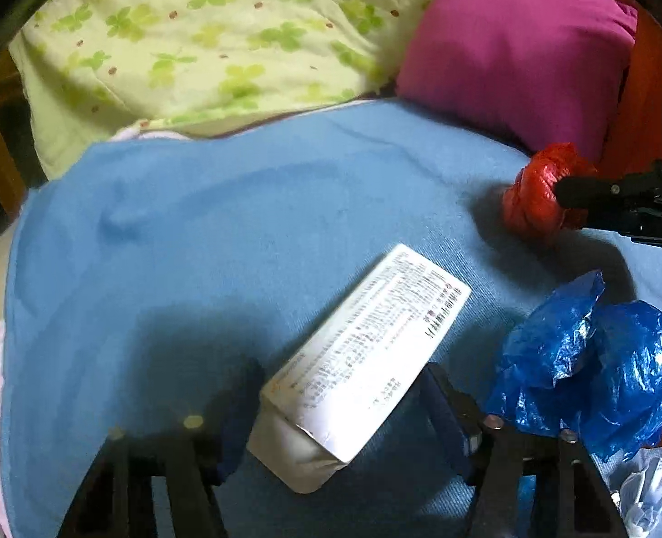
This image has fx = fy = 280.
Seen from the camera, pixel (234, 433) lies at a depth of 2.8 inches.
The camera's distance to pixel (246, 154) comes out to 11.7 inches.
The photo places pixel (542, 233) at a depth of 5.4 inches.
